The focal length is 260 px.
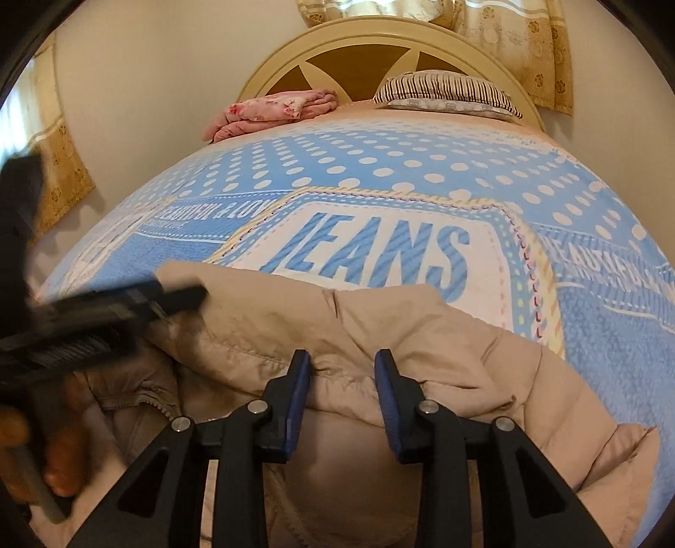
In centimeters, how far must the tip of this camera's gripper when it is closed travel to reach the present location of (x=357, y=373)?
2.0

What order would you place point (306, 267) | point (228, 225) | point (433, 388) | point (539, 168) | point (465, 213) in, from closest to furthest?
point (433, 388)
point (306, 267)
point (465, 213)
point (228, 225)
point (539, 168)

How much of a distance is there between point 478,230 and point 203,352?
0.248m

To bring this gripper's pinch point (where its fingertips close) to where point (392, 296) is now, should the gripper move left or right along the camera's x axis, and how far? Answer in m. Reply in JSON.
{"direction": "right", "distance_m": 0.026}

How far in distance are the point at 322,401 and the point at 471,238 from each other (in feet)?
0.640

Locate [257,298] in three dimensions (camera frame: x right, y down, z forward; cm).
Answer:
(-4.4, 0.5, 13.4)

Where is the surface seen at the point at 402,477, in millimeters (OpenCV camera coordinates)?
(23, 72, 78)

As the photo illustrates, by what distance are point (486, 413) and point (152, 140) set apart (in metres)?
2.227

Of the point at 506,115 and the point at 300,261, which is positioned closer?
the point at 300,261

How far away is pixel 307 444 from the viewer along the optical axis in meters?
0.093

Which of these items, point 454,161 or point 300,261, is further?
point 454,161

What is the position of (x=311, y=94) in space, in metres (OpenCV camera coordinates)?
(-0.128, -0.861, 0.895)

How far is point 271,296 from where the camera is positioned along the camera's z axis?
0.134m

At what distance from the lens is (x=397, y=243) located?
22.3cm

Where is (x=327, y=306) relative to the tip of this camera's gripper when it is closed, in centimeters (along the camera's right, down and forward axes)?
(-0.8, -2.8, 0.1)

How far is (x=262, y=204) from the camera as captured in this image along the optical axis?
0.326m

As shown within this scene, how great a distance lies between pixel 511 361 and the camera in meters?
0.108

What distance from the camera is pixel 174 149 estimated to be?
152.0 cm

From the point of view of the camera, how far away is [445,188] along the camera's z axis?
0.294 meters

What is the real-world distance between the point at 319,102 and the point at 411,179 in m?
0.946

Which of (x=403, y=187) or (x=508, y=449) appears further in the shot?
(x=403, y=187)

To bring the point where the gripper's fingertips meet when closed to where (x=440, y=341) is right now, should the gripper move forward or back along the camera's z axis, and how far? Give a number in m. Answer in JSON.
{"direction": "back", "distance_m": 0.023}

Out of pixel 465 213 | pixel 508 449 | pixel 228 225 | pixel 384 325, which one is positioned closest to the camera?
pixel 508 449

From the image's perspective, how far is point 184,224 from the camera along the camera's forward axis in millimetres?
339

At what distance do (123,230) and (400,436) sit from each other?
62.2 cm

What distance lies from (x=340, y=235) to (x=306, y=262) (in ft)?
0.151

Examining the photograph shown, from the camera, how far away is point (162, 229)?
0.347 meters
